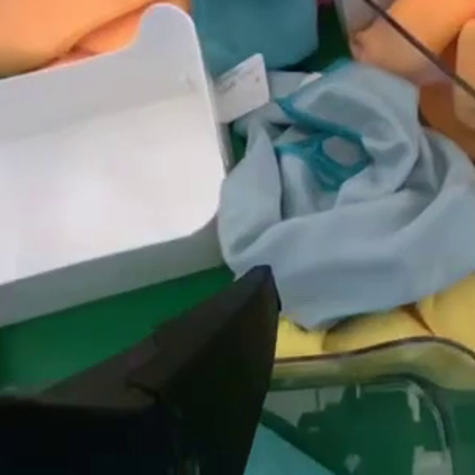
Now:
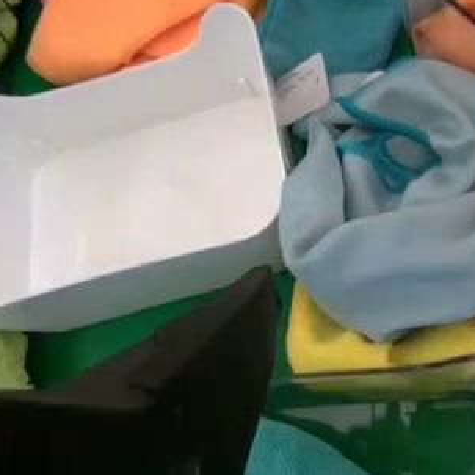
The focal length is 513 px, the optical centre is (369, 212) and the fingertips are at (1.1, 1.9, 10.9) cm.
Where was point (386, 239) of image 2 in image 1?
[321, 235]
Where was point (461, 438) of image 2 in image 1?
[390, 418]
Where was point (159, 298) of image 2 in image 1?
[92, 295]
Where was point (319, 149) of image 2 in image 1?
[257, 148]
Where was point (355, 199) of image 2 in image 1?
[291, 197]
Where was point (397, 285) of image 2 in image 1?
[331, 277]
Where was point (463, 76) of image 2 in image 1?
[395, 82]
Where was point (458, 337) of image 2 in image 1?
[385, 325]
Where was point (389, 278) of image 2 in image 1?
[324, 271]
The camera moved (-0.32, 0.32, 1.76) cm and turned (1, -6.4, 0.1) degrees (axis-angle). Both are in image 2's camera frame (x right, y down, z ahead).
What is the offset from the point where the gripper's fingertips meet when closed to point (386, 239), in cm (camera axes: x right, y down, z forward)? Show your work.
Match in image 1: (321, 235)
Lens distortion: small
With the camera's turn undone = (321, 235) rotated by (-1, 6.4, -0.1) degrees = (378, 244)
Shift in x = 378 - 386 = -8 px, too small to triangulate
Estimated depth ≈ 19.8 cm
Right of the camera = (x - centre x) · depth / focal length = (386 - 369) · 19.8 / 513 = 0.7 cm
Down from the camera = (y - centre y) · depth / focal length = (239 - 212) · 19.8 / 513 = 1.0 cm
Offset = (right, down, depth) - fingertips = (0.7, 1.0, 19.8) - (1.1, 1.9, 10.9) = (-0.4, -0.9, 8.9) cm
Between the fingers? no
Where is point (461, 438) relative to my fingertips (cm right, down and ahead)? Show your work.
Match in image 1: (390, 418)
Lens distortion: small, but the point shifts too little to triangulate reliably
Estimated depth ≈ 25.7 cm
Right of the camera = (x - centre x) · depth / focal length = (461 - 369) · 25.7 / 513 = 4.6 cm
Down from the camera = (y - centre y) · depth / focal length = (438 - 212) · 25.7 / 513 = 11.3 cm
Offset = (right, down, depth) - fingertips = (4.6, 11.3, 25.7) - (1.1, 1.9, 10.9) = (3.5, 9.4, 14.8) cm
Between the fingers? no
